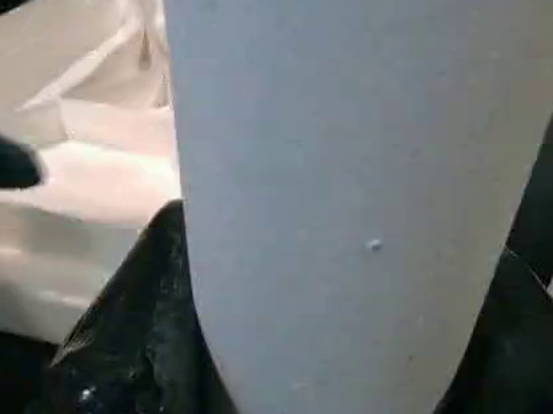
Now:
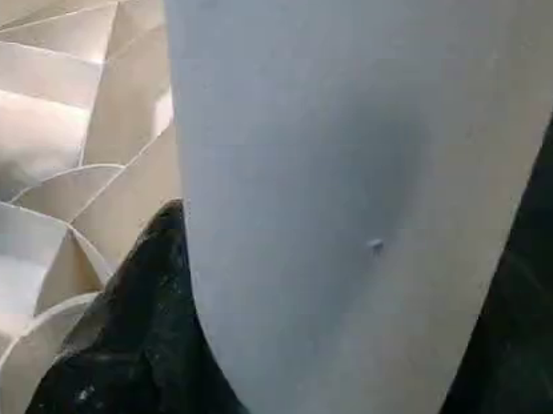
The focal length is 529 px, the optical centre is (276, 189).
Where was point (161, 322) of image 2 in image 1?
on the gripper
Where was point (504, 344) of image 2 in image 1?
on the gripper
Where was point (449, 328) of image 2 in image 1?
on the gripper
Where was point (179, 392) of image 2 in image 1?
on the gripper
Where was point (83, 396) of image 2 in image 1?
on the gripper
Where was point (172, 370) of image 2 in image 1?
on the gripper
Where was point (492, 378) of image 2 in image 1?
on the gripper
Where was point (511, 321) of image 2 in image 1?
on the gripper
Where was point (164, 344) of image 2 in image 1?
on the gripper
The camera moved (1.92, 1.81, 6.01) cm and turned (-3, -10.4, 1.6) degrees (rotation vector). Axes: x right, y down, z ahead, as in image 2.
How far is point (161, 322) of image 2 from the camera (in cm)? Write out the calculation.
In image 1: it moves with the camera, so can't triangulate
Depth ≈ 6.3 cm
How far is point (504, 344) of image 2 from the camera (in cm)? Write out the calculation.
In image 1: it moves with the camera, so can't triangulate
Depth ≈ 6.6 cm
